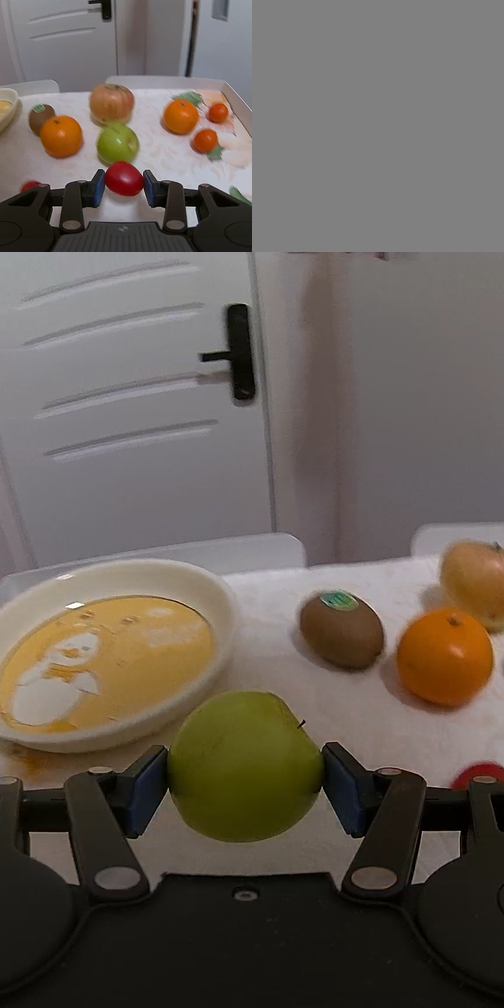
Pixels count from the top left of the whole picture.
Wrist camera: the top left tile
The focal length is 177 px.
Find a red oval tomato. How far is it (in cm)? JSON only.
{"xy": [124, 178], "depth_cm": 12.9}
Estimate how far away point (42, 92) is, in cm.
37.0
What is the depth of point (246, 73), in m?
0.402
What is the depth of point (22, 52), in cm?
108.8
